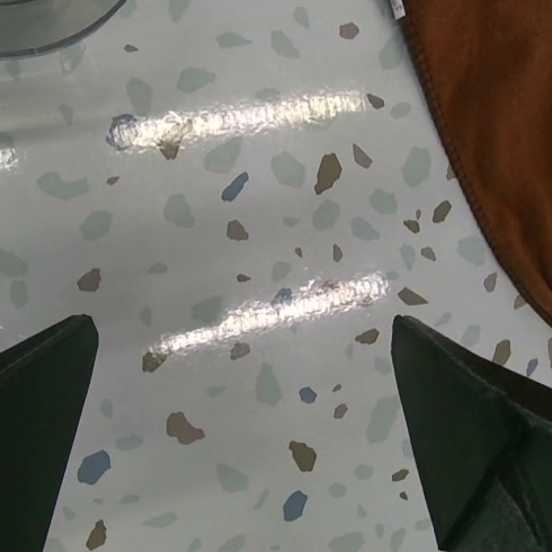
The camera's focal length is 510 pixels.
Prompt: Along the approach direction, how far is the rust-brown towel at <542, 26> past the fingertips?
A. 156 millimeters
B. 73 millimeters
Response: A. 156 millimeters

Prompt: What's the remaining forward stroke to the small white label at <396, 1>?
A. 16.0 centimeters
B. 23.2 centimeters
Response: A. 16.0 centimeters

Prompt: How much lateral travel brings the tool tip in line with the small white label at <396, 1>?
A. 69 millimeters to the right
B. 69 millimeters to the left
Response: A. 69 millimeters to the right

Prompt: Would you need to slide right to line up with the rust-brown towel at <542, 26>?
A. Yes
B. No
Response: A. Yes

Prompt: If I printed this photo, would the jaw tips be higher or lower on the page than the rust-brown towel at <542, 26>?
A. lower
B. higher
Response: A. lower

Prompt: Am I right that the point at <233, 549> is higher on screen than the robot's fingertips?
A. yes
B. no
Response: B. no

